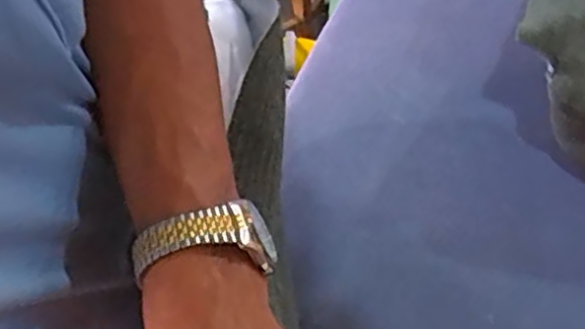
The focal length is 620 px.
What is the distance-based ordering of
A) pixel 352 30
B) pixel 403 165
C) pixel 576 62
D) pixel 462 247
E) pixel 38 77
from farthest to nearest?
pixel 352 30
pixel 403 165
pixel 462 247
pixel 576 62
pixel 38 77

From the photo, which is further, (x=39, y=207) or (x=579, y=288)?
(x=579, y=288)

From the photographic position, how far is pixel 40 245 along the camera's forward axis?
311mm

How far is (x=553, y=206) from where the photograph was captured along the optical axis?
58.3cm

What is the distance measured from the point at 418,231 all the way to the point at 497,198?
0.298 ft

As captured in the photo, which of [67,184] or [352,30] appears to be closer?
[67,184]

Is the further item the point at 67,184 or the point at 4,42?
the point at 67,184

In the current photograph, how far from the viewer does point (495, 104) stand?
2.182ft

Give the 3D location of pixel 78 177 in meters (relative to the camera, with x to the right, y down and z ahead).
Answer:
(-0.103, 0.005, 0.327)

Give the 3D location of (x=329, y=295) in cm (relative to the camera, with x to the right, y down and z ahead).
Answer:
(3.6, 11.3, 55.9)

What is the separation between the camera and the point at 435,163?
0.632 meters

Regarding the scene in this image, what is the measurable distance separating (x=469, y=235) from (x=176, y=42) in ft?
1.174

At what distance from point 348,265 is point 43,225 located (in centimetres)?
31.6

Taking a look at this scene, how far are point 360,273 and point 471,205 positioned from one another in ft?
0.422

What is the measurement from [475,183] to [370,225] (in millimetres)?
118

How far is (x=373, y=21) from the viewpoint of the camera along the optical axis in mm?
809

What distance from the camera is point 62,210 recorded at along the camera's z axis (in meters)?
0.321

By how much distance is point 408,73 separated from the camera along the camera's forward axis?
0.721 metres

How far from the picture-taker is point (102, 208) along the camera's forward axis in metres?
0.346

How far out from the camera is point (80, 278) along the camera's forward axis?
331 mm

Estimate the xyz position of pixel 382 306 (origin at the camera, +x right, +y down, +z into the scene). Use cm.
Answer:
(8.0, 12.1, 54.4)

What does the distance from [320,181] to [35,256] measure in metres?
0.354

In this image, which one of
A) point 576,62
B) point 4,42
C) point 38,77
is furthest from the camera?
point 576,62
